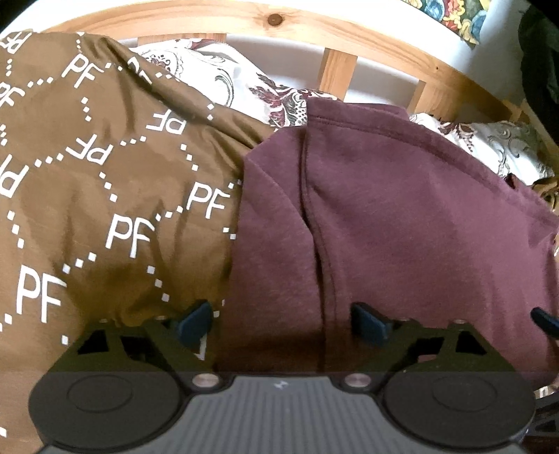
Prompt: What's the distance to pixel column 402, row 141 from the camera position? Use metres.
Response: It's about 0.179 m away.

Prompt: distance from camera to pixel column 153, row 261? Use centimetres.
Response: Roughly 14.6 cm.

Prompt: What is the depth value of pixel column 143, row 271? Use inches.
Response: I'd estimate 5.5 in.

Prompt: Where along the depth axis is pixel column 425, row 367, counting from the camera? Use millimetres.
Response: It's 59 mm away.

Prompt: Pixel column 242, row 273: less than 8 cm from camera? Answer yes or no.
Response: no

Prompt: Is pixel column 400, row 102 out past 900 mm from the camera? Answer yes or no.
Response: no

